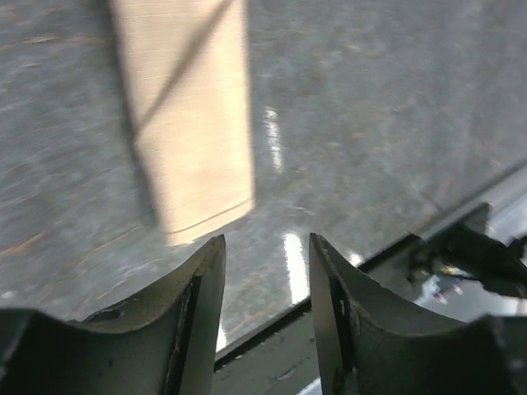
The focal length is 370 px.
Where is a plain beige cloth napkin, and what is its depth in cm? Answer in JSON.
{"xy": [179, 15], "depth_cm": 22.6}
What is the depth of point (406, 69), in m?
0.40
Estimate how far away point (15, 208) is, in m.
0.23
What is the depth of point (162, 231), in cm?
29.2
